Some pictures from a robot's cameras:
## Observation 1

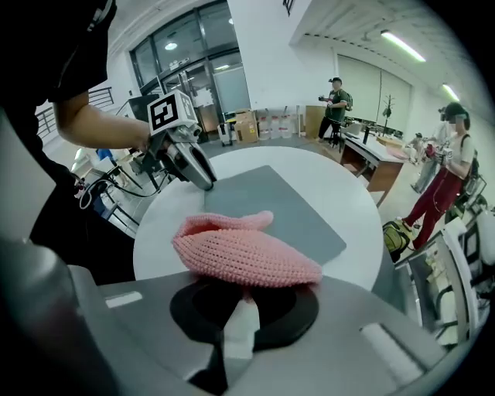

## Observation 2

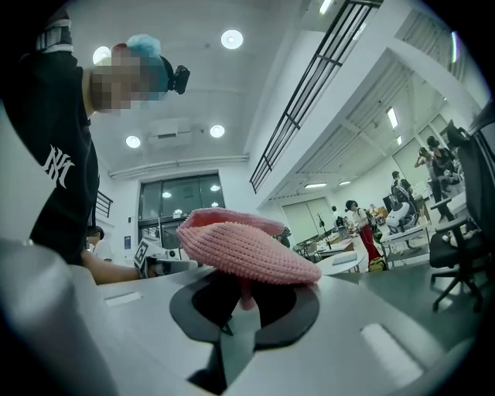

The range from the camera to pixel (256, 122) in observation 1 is 2.6 metres.
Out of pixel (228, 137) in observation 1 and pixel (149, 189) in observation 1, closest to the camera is pixel (149, 189) in observation 1.
